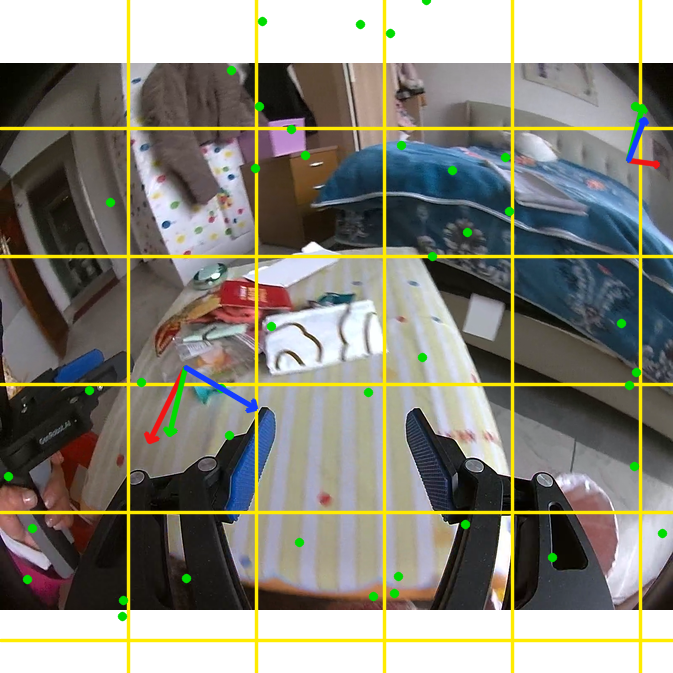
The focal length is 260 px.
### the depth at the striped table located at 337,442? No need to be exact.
About 20cm

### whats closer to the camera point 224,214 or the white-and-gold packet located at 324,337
The white-and-gold packet located at 324,337

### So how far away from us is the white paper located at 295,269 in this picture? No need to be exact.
About 38cm

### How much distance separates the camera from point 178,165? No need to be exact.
About 79cm

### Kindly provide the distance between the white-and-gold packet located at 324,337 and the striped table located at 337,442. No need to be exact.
About 10cm

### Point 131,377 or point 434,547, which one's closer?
Point 434,547

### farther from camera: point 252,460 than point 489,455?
No

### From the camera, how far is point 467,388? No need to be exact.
About 22cm

